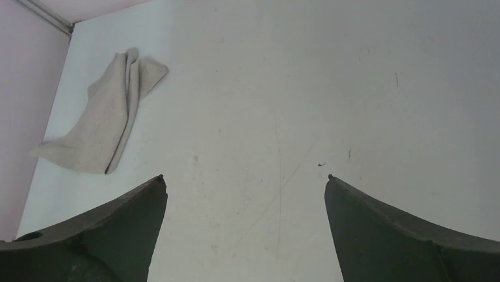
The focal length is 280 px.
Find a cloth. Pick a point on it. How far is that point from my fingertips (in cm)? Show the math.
Where the fingertips would meet: pixel (244, 183), depth ≈ 14.9 cm
Cloth: pixel (87, 151), depth ≈ 66.9 cm
Ahead = object depth - fingertip depth = 66.9 - 14.9 = 52.0 cm
Right of the fingertips ≈ -38.3 cm
Down from the fingertips ≈ -1.6 cm
Distance = √(ahead² + right² + down²) = √(52.0² + (-38.3)² + (-1.6)²) = 64.6 cm
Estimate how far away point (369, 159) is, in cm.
42.5
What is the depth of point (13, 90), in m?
0.76
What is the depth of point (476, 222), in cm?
35.5
